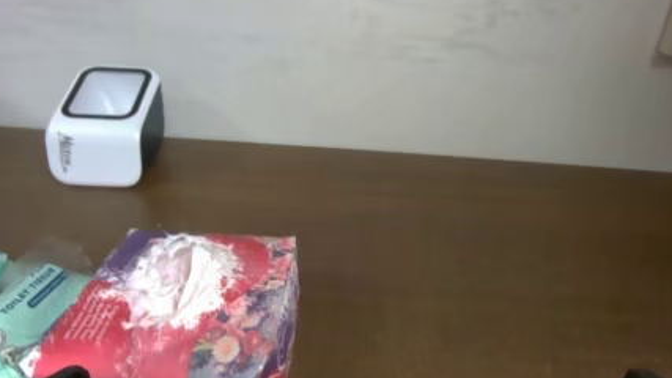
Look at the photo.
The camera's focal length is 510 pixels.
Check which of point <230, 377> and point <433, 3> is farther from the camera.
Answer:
Point <433, 3>
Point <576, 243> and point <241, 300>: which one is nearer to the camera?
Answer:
Point <241, 300>
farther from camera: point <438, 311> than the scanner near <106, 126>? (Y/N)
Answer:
N
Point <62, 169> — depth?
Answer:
20.0 in
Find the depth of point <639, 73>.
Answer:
22.3 in
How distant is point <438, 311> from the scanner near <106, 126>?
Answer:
14.0 in
